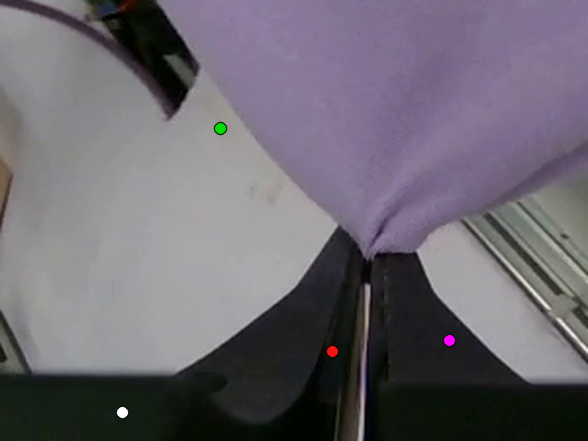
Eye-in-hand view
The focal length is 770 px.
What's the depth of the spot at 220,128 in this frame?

18.3 inches

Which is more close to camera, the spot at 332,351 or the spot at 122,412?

the spot at 122,412

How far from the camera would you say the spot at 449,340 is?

3.4 inches

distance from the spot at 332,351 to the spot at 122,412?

2.0 inches

